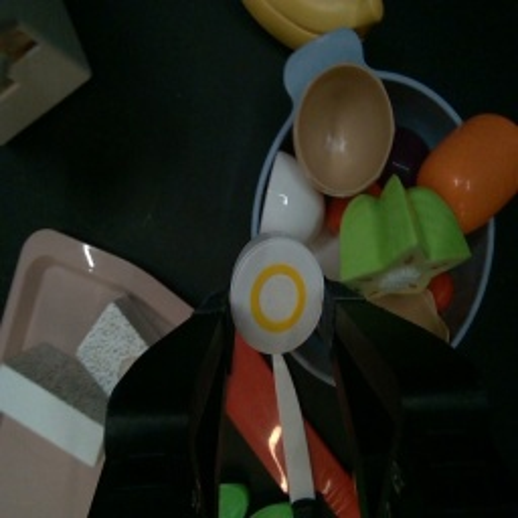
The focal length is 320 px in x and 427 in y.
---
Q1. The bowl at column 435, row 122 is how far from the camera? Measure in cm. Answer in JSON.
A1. {"answer_cm": 18.0}

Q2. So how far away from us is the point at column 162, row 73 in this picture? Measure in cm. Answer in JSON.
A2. {"answer_cm": 22.1}

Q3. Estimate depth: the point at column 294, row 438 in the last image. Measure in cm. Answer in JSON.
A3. {"answer_cm": 22.0}

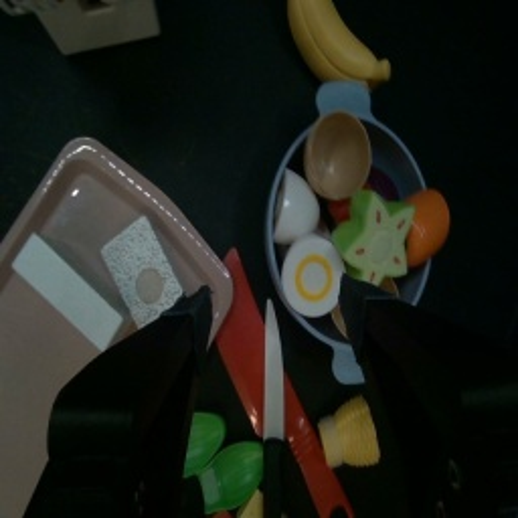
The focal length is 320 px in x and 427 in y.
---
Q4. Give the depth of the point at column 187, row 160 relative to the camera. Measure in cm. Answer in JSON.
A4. {"answer_cm": 26.9}

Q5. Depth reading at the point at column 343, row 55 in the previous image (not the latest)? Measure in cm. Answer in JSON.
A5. {"answer_cm": 16.5}

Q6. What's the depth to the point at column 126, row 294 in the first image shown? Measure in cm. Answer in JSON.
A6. {"answer_cm": 22.3}

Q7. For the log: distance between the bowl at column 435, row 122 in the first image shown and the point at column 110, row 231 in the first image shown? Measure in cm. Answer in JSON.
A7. {"answer_cm": 21.9}

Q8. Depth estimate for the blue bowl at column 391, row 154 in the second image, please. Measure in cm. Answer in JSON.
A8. {"answer_cm": 25.4}

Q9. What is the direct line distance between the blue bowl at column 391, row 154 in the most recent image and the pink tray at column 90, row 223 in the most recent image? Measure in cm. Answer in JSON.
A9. {"answer_cm": 24.6}

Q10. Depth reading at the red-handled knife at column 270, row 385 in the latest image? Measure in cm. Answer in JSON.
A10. {"answer_cm": 25.8}

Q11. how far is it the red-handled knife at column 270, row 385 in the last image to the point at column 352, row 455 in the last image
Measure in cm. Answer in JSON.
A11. {"answer_cm": 7.5}

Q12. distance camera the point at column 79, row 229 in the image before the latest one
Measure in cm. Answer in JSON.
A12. {"answer_cm": 23.1}

